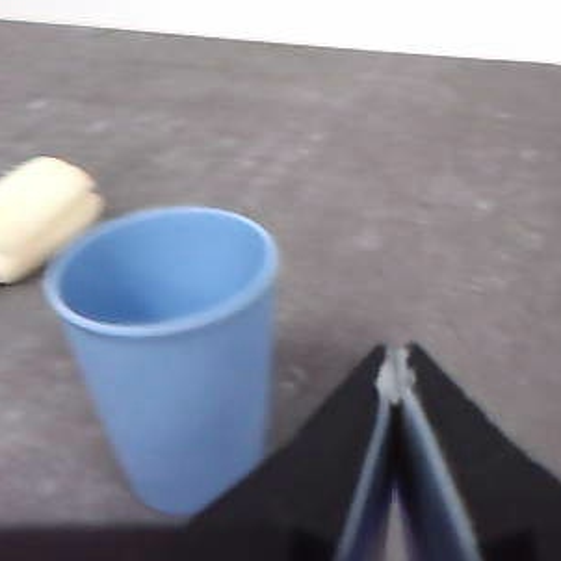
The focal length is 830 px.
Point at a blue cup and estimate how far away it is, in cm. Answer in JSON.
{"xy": [162, 298], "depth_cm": 35.7}
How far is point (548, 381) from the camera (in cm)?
40.3
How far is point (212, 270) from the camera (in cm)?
35.2
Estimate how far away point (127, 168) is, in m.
0.613
